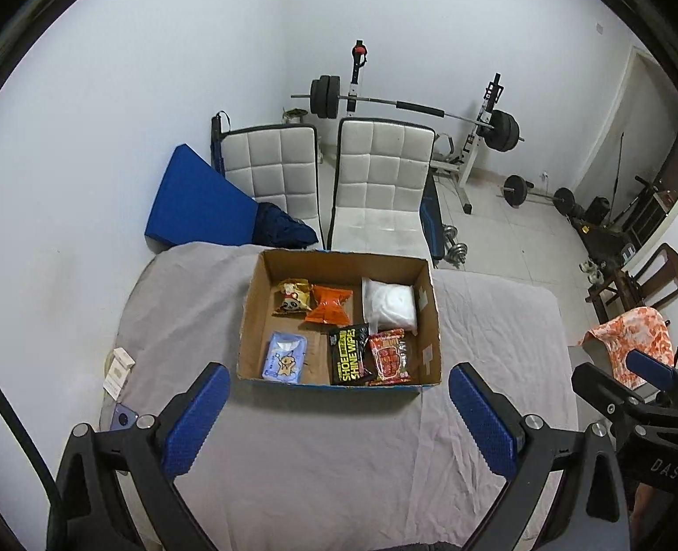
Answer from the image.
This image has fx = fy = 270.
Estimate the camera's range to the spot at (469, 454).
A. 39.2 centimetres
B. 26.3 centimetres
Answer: A
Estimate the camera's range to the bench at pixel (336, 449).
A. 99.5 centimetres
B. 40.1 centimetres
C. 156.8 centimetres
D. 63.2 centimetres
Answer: B
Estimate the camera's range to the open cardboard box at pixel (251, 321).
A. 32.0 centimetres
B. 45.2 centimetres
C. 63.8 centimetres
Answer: B
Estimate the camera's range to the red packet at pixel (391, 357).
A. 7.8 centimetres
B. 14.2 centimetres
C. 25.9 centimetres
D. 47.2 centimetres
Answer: D
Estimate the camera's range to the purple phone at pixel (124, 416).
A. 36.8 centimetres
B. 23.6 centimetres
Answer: A
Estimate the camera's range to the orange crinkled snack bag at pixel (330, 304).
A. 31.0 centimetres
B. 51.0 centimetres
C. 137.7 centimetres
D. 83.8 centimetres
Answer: B
